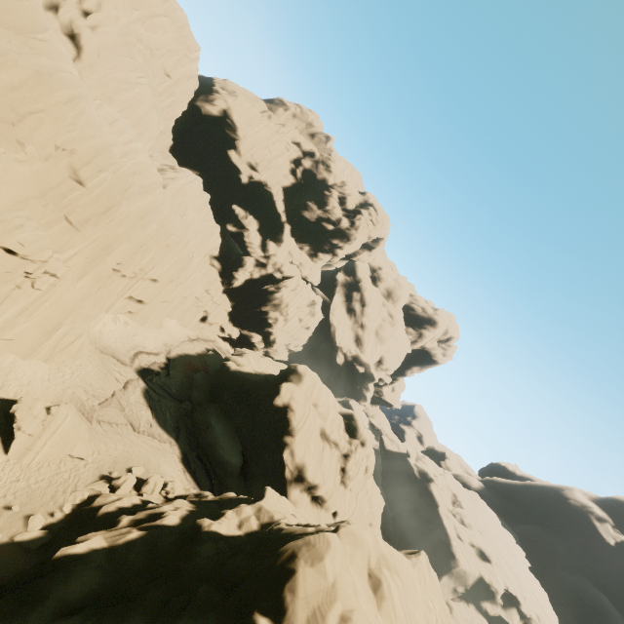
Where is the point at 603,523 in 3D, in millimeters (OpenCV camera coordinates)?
(61158, 44357, 65562)

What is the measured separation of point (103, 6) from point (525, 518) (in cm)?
10887

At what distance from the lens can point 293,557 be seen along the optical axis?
10602 millimetres

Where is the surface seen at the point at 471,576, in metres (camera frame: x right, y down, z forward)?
(21.84, 36.27, 42.75)

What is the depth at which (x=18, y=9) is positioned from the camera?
17.0 metres

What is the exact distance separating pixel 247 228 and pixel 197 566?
4668cm

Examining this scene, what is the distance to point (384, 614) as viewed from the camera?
33.3 ft

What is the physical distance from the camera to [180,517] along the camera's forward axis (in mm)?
14820

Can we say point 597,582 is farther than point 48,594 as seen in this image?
Yes

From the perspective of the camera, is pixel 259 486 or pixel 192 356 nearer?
pixel 259 486

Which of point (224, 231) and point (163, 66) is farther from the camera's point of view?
point (224, 231)

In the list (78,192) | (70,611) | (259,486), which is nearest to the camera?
(70,611)

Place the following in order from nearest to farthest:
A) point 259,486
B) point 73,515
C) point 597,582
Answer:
point 73,515, point 259,486, point 597,582

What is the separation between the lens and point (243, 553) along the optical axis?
11750 mm

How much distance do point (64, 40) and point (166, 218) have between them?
15.6 m

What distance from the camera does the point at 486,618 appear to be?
41531 millimetres

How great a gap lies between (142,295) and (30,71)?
719 inches

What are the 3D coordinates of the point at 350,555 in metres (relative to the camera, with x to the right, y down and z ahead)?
(1.40, 8.86, 11.36)

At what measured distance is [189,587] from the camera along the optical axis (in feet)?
34.2

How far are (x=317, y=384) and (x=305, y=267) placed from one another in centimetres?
2896

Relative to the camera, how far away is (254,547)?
12.3 metres

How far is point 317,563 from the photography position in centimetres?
1050

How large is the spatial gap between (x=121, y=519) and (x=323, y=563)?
384 inches
